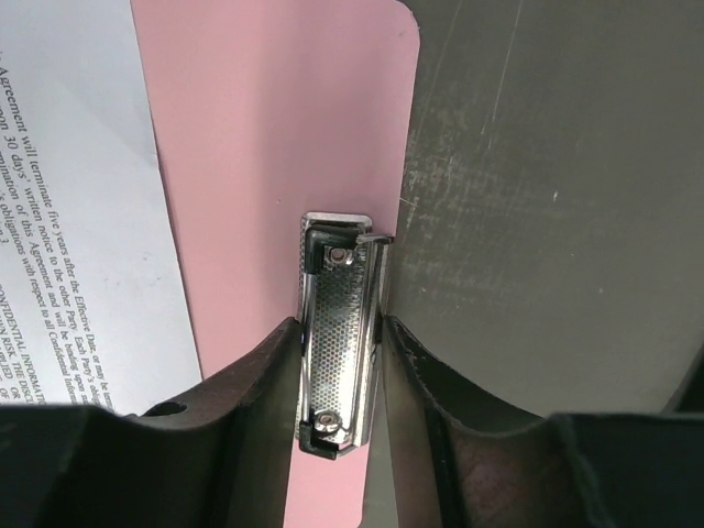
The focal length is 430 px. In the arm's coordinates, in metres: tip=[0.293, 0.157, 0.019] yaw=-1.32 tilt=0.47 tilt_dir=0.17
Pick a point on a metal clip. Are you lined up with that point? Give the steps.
Metal clip: at (336, 286)
Where the gripper would land: (341, 326)
Error right in the picture ≈ -0.002 m
Error up in the picture ≈ 0.015 m
Picture right, in the arm's axes = (cos(yaw), sin(yaw)) = (cos(-1.32), sin(-1.32)) = (0.248, -0.969)
Picture up, in the arm's axes = (-sin(yaw), cos(yaw)) = (0.969, 0.248)
Move = error right * picture right + error up * picture up = -0.002 * (0.248, -0.969) + 0.015 * (0.969, 0.248) = (0.014, 0.006) m
Goal = tip + move = (0.293, 0.157) + (0.014, 0.006) = (0.307, 0.163) m
Length of the move = sqrt(0.014^2 + 0.006^2) = 0.015 m
Lined up (within 0.02 m)? 0.015 < 0.02, so yes
